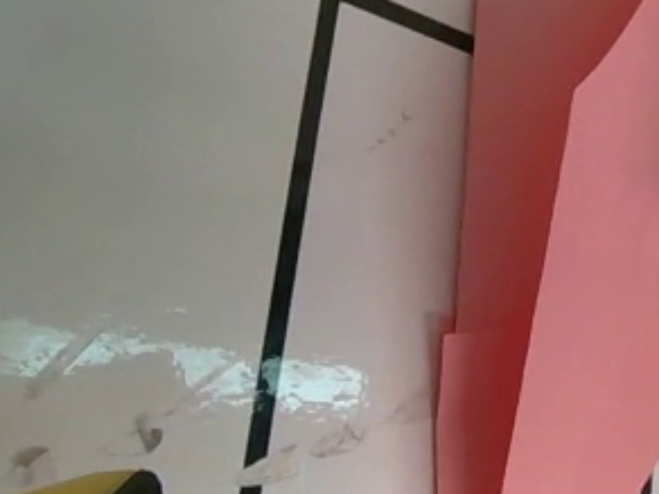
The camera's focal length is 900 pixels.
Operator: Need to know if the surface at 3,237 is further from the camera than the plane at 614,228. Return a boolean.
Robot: False
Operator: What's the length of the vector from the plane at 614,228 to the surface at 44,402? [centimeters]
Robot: 10.4 centimeters.
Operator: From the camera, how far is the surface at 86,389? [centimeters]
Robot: 13.8 centimeters.
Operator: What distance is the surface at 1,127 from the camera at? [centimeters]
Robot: 13.3 centimeters.
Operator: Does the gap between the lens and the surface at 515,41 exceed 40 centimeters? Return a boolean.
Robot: False
